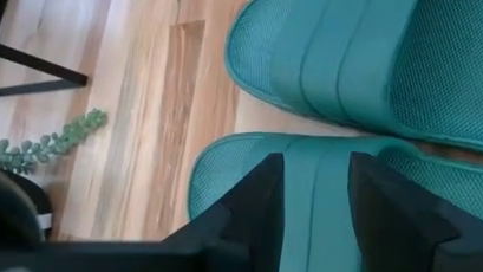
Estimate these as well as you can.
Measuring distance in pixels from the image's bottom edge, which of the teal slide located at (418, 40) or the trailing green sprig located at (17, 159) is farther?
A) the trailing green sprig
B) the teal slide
B
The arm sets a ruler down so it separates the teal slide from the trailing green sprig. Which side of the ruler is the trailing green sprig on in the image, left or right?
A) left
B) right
A
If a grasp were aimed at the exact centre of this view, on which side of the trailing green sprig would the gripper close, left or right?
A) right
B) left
A
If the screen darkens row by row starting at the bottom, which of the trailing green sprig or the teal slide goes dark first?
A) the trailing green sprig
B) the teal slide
A
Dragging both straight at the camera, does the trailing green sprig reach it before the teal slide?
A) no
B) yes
A
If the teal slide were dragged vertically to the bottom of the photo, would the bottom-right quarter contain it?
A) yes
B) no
A
